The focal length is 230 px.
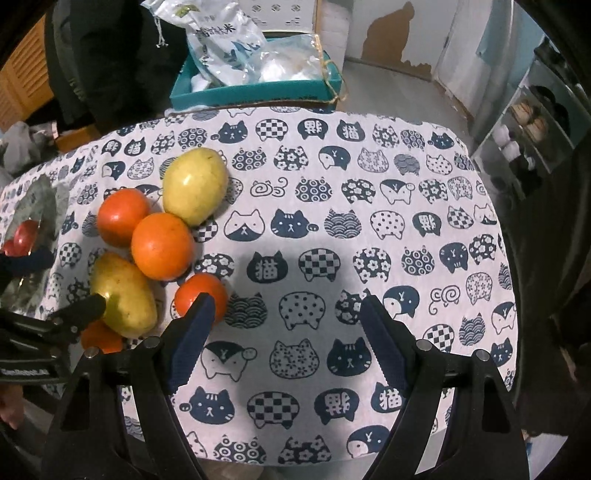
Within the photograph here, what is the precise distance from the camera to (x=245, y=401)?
0.147 meters

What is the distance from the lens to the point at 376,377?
163mm

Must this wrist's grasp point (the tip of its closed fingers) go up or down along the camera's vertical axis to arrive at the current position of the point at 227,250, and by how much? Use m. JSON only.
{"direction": "up", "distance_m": 0.025}

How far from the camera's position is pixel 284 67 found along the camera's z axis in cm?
37.0

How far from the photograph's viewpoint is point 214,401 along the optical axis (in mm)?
144

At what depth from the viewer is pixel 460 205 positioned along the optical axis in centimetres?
22.5

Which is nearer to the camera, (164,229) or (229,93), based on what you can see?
(164,229)

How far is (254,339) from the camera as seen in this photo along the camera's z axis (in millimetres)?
182

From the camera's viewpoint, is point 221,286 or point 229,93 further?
point 229,93

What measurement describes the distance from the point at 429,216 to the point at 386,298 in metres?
0.114

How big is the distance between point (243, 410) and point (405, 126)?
0.386 m

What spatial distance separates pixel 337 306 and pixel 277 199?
0.414 feet

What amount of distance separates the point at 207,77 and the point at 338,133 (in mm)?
369

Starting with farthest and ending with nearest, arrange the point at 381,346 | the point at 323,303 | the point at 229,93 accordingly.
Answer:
the point at 229,93 > the point at 323,303 > the point at 381,346

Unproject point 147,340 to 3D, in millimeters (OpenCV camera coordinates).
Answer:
(-54, 40, 71)

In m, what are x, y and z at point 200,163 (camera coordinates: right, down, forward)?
(-0.078, -0.069, 0.190)

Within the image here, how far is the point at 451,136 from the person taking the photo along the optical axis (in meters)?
0.259

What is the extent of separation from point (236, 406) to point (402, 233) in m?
0.233

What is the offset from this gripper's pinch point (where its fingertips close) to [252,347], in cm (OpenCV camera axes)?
(-2.9, 5.6, 4.8)

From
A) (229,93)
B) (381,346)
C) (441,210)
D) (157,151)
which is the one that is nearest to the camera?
(381,346)

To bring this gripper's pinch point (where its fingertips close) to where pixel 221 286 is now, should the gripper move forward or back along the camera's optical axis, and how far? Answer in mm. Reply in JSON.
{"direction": "forward", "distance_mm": 49}

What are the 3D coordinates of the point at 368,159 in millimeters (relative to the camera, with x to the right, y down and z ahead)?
(103, -99, 261)

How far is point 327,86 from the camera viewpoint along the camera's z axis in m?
0.367

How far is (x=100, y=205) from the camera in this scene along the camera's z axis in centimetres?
21.8

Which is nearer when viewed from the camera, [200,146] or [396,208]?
[396,208]

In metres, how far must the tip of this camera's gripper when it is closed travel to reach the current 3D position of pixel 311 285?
0.081

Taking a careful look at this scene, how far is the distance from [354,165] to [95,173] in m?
0.352
